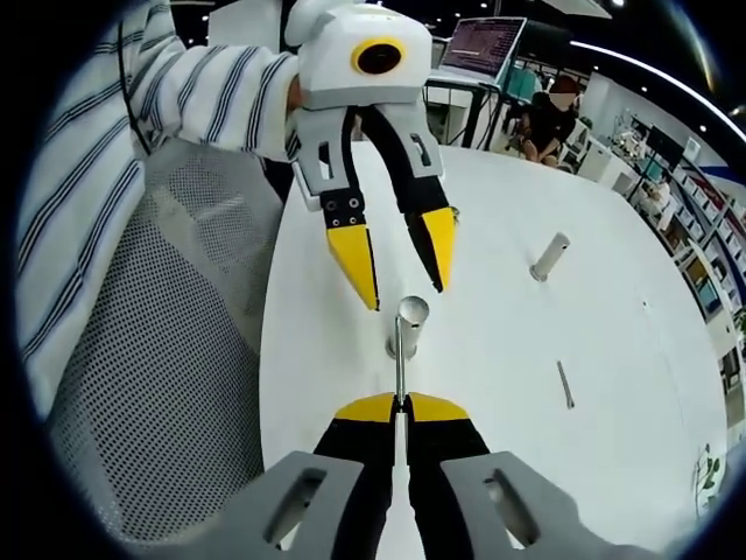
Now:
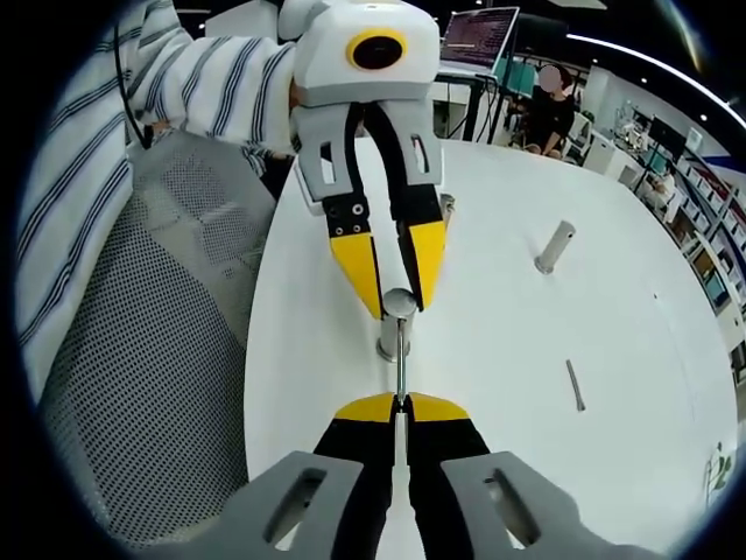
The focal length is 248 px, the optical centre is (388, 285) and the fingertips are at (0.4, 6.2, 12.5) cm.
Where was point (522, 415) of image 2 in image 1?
[516, 413]
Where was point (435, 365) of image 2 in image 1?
[436, 368]
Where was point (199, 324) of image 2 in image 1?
[208, 323]
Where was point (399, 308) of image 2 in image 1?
[412, 315]
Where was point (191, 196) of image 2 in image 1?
[200, 197]
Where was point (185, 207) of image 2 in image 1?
[195, 207]
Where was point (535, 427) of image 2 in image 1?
[528, 424]
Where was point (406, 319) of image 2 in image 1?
[418, 325]
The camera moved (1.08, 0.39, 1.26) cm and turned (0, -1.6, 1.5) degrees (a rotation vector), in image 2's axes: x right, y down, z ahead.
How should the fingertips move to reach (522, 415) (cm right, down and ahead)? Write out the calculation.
Same point in image 1: (516, 413)
Lens distortion: too large to triangulate
Depth by eye ≈ 15.3 cm
Right of the camera ≈ 10.4 cm
Down from the camera ≈ 10.1 cm
From the fingertips = (right, down, depth) - fingertips = (10.4, 10.1, 15.3) - (0.4, 6.2, 12.5) = (10.0, 3.9, 2.8) cm
If I closed now, would that point be between the fingertips? no
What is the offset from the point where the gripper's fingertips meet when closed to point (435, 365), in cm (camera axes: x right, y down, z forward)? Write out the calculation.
Same point in image 1: (436, 368)
Lens distortion: too large to triangulate
Depth by eye ≈ 17.9 cm
Right of the camera ≈ 3.5 cm
Down from the camera ≈ 6.1 cm
From the fingertips = (right, down, depth) - fingertips = (3.5, 6.1, 17.9) - (0.4, 6.2, 12.5) = (3.1, -0.1, 5.4) cm
If I closed now, would that point be between the fingertips? no
